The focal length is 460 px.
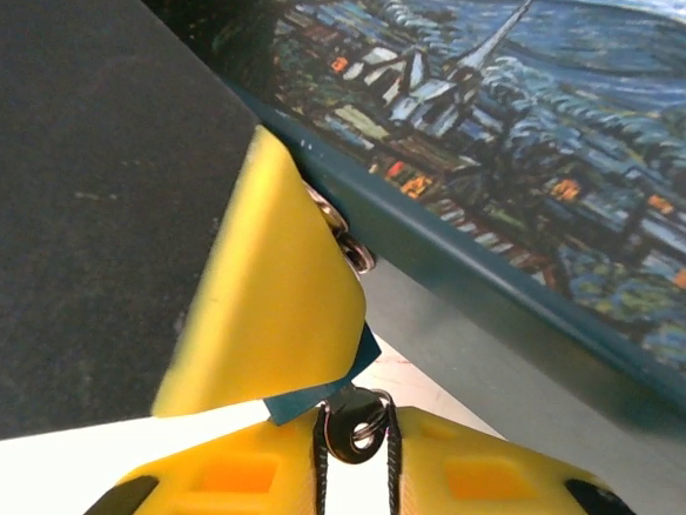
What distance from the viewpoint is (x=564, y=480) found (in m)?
0.06

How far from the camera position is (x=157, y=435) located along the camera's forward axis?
0.15 metres

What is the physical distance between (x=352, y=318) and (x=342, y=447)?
2.4cm

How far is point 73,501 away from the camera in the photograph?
0.15 m

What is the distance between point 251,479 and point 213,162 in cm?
5.0

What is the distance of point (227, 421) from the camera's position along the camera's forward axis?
154 mm

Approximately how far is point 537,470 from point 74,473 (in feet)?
0.51

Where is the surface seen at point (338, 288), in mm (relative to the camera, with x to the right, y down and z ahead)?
(-1, 5, 74)

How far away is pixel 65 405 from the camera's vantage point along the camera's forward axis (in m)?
0.04

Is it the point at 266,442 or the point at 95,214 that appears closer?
the point at 95,214

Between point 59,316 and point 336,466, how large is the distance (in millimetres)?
124

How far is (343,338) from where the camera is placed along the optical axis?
78mm

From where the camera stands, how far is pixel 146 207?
48 mm

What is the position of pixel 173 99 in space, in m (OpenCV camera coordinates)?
(-0.018, -0.017, 0.051)

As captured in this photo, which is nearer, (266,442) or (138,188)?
(138,188)

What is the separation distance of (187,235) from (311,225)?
19 millimetres

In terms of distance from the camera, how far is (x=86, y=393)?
0.140 ft

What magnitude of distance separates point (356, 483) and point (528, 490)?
9.5 centimetres

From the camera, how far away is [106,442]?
0.16 meters

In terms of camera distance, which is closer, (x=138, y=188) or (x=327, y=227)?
(x=138, y=188)

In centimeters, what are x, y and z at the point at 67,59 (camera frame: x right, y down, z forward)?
(-2.7, -1.9, 4.5)
